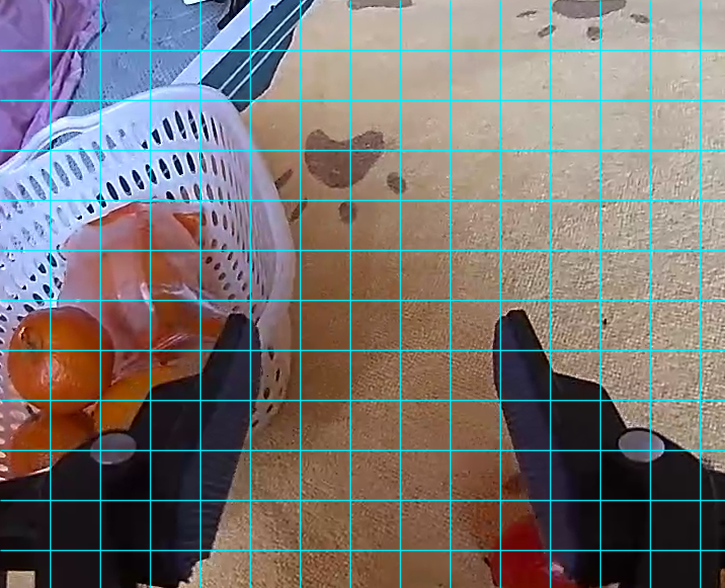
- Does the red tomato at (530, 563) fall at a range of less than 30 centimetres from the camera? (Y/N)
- Y
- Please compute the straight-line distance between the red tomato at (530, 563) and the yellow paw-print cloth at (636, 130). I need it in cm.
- approximately 18.0 centimetres
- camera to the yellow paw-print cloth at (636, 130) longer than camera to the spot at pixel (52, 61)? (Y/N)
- N
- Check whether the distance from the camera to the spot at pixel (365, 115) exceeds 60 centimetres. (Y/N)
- N
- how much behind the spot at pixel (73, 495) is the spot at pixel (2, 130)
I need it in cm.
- approximately 104.3 centimetres
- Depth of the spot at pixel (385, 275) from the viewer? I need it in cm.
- approximately 24.4 centimetres
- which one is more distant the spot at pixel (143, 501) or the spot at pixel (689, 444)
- the spot at pixel (689, 444)
